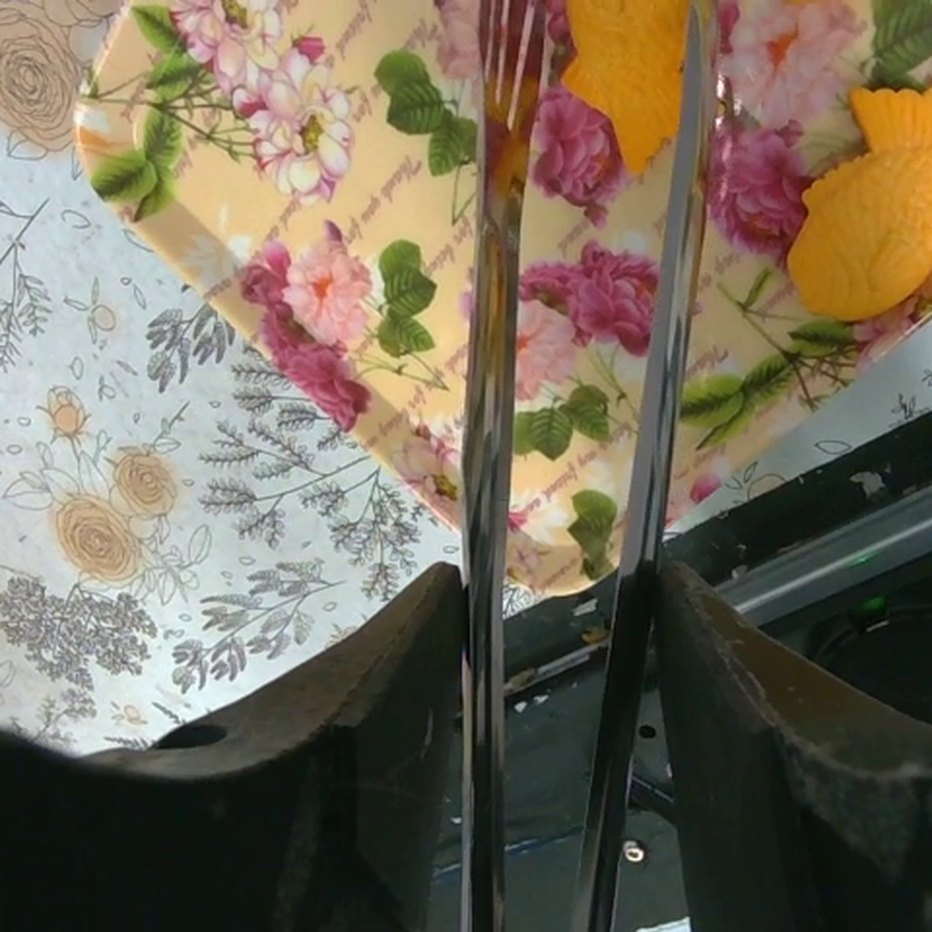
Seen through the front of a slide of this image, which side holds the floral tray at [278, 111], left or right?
Left.
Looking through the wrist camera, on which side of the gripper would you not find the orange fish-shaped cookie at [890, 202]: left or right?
Left.
